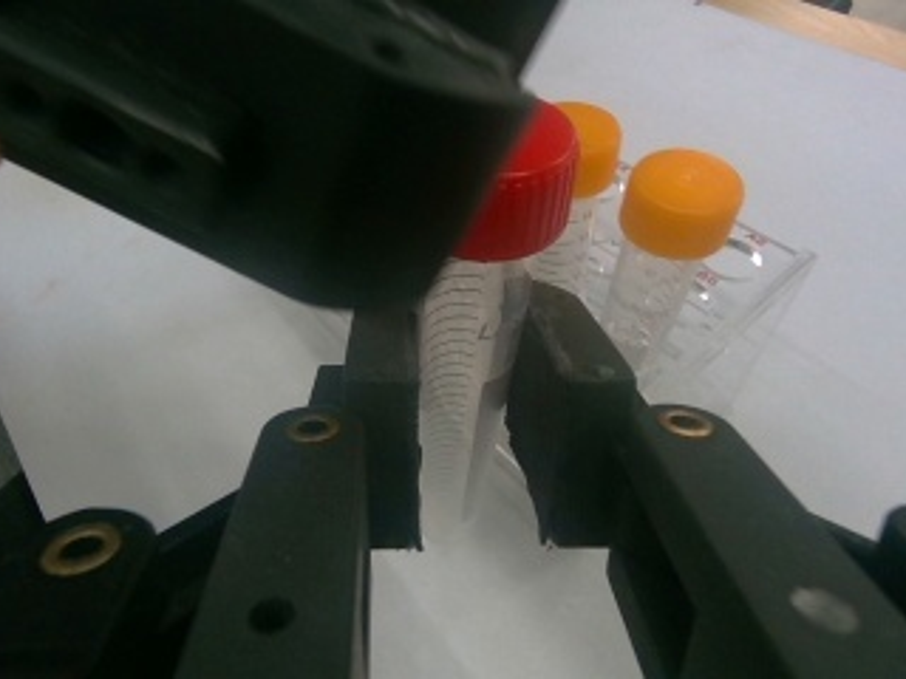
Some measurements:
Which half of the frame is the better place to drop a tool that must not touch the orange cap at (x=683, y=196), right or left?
left
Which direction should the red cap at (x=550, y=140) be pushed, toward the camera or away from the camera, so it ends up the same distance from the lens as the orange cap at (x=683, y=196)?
away from the camera
